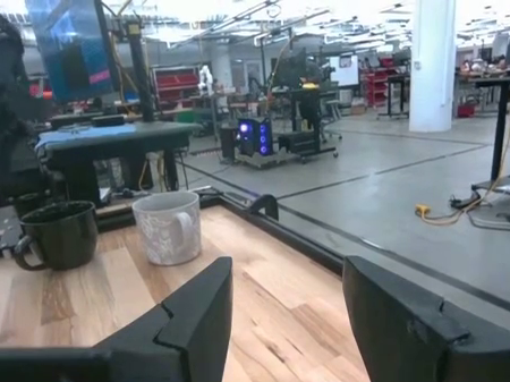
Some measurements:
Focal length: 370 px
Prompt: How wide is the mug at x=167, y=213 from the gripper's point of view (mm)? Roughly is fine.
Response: 89

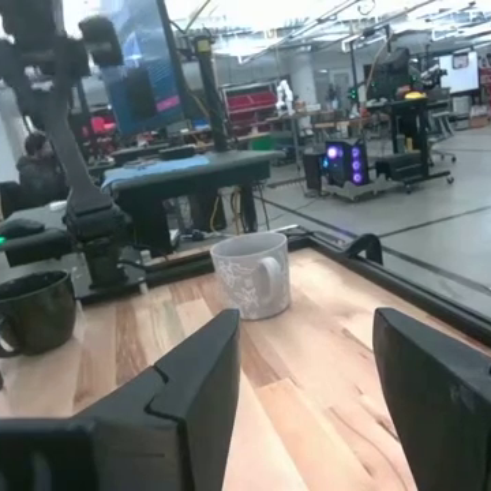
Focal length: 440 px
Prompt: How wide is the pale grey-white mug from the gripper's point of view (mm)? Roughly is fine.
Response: 91

